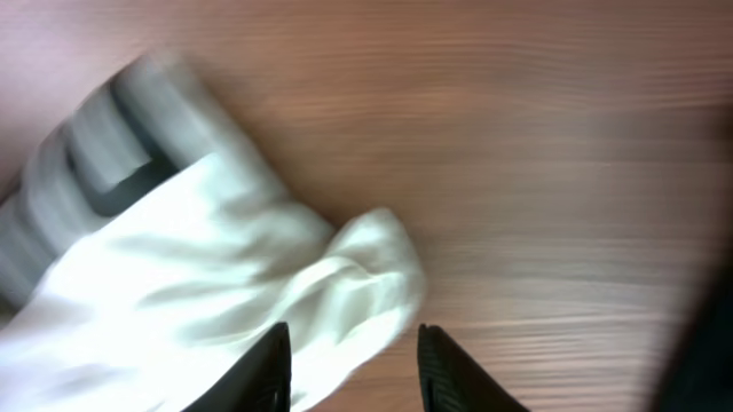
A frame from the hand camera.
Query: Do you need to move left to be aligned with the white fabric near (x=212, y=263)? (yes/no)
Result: yes
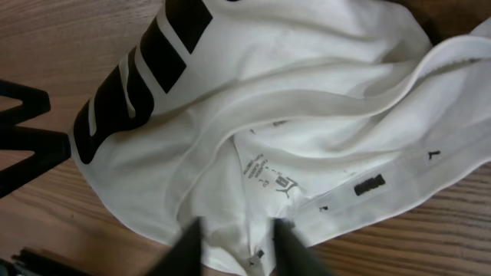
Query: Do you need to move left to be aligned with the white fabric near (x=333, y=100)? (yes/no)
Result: no
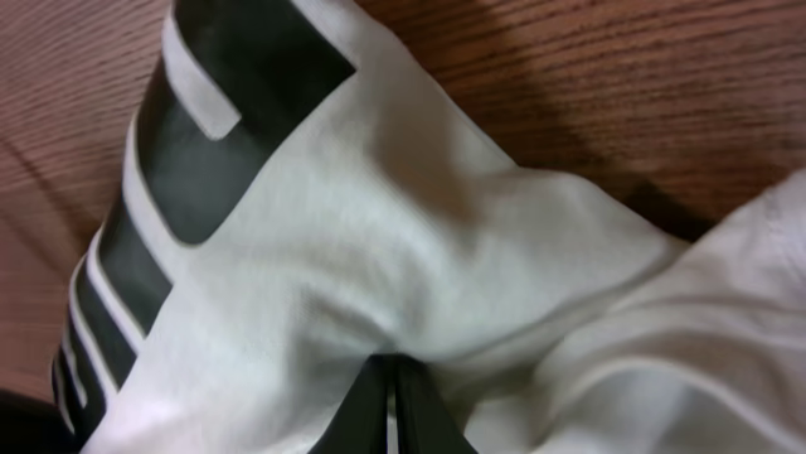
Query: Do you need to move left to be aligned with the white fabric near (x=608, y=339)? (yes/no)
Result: no
